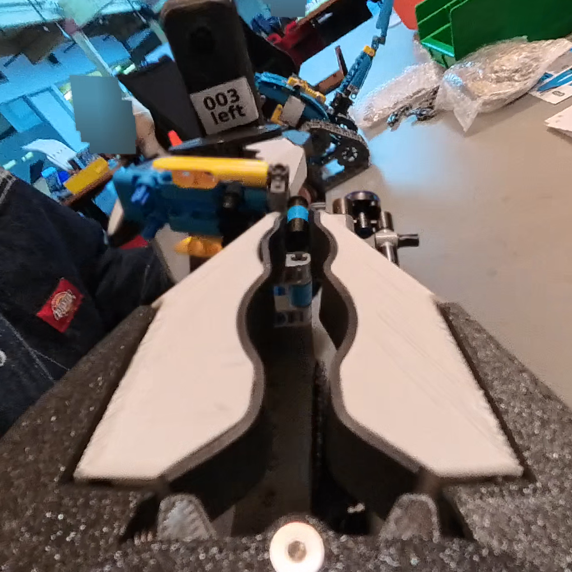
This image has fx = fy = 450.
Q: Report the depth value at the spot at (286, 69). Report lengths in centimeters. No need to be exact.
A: 312
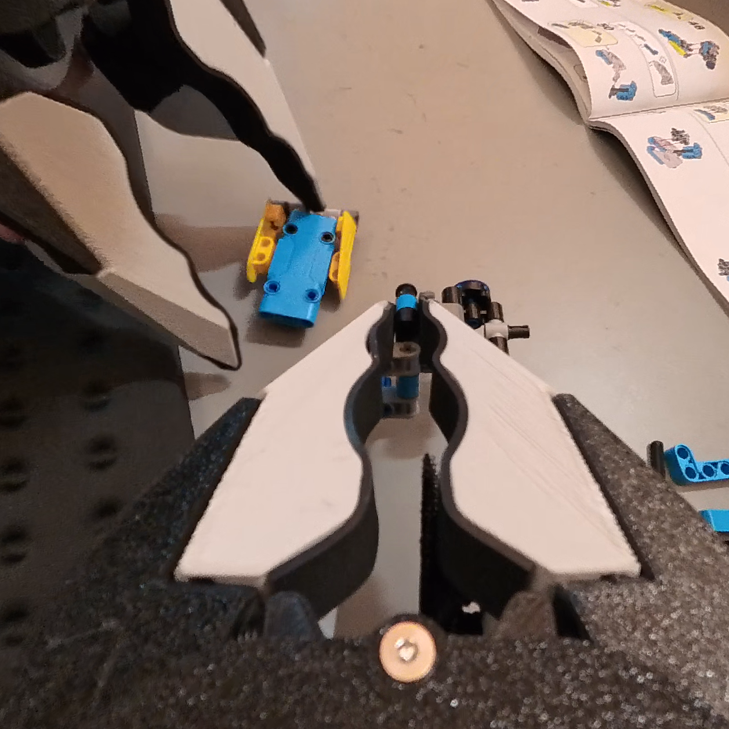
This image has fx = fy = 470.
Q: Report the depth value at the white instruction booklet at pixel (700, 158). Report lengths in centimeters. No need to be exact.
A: 25
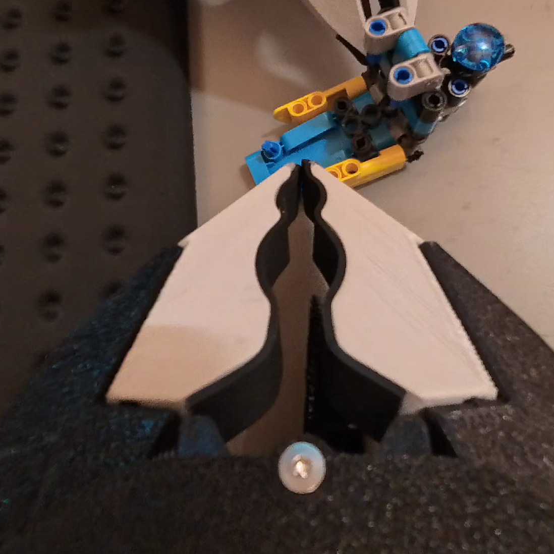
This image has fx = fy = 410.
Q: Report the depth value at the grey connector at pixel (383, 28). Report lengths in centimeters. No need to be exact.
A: 11
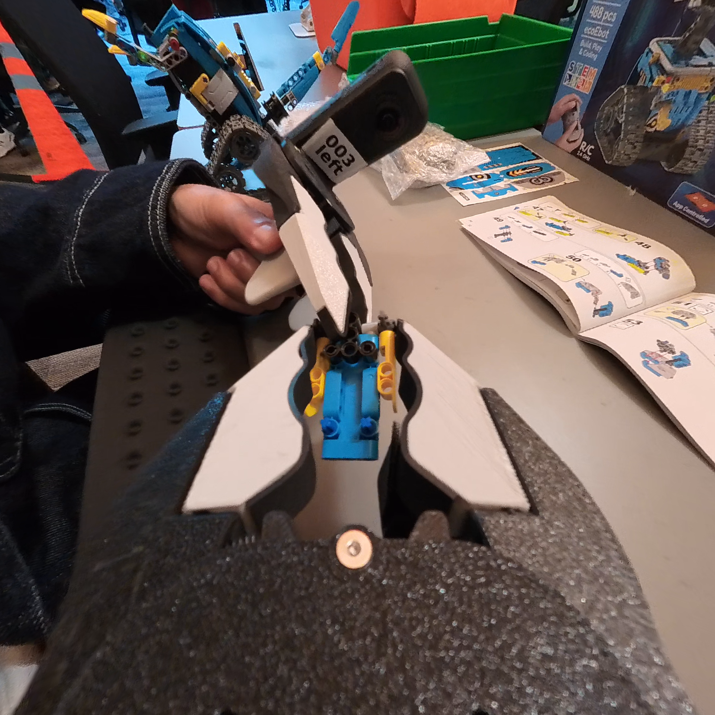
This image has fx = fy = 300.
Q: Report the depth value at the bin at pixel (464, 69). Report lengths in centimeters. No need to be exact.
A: 39
